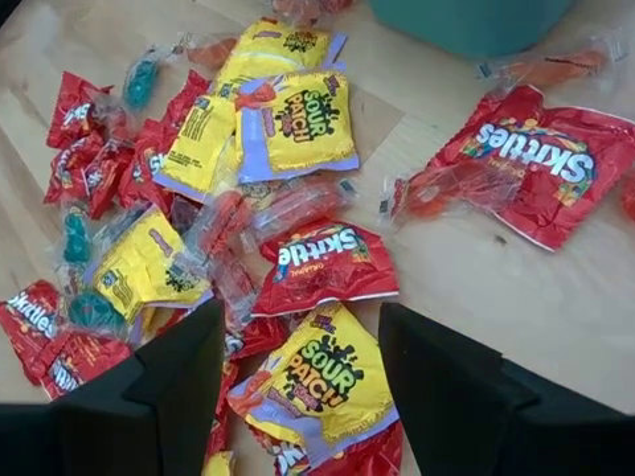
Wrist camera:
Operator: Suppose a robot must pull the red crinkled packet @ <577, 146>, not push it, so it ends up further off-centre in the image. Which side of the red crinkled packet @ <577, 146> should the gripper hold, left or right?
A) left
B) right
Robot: B
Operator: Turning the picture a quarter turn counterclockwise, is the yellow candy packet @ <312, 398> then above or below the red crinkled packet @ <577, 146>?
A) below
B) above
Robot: A
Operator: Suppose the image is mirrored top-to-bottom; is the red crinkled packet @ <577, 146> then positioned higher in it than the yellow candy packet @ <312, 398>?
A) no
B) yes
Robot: A
